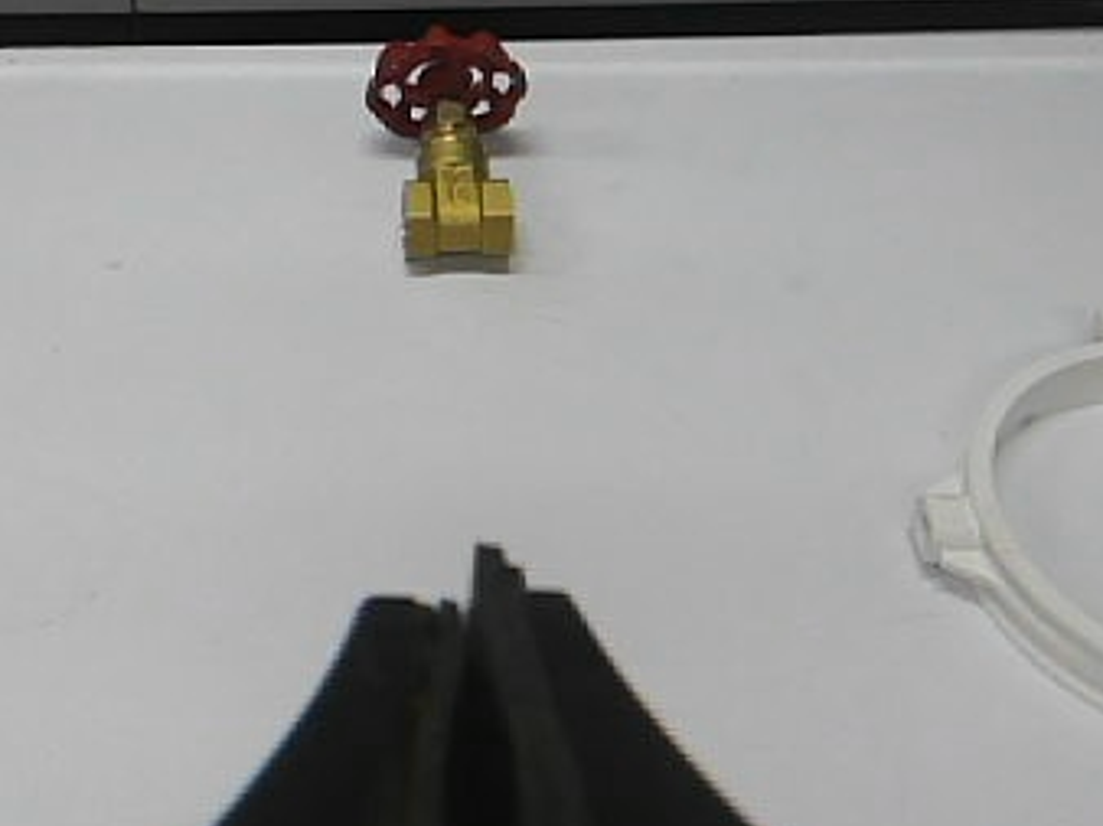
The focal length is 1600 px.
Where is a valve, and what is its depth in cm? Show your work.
Pixel: (445, 86)
Endpoints: (445, 31), (445, 253)
Span in the image = 253 − 31 = 222 px
Real span ≈ 7.2 cm
Distance = focal length × real span / span in the image = 1600 × 7.2 / 222 = 51.9 cm
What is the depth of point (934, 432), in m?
0.456
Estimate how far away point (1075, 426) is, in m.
0.459
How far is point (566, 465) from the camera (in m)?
0.443
